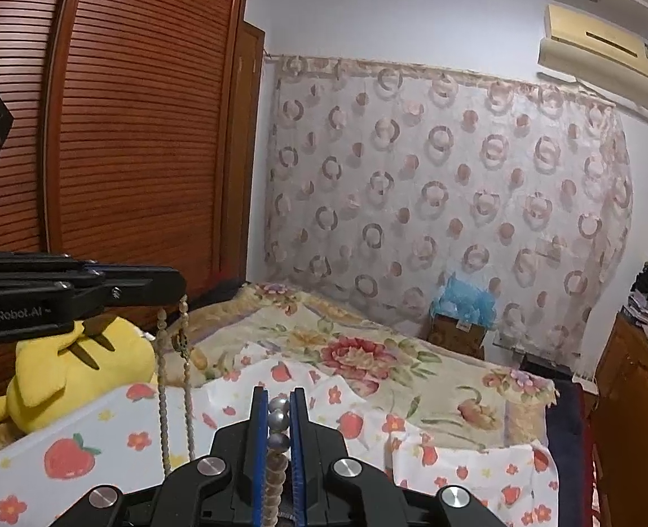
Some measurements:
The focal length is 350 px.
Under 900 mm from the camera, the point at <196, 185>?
no
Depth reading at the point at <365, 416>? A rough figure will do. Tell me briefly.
Seen from the camera, the point at <365, 416> lies at a depth of 848 mm.
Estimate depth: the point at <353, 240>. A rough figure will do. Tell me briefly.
The distance between the lens and the point at <353, 240> is 2203 mm.
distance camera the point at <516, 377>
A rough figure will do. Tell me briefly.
The distance between the lens and the point at <516, 377> is 1153 mm.
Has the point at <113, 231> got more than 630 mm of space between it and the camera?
yes
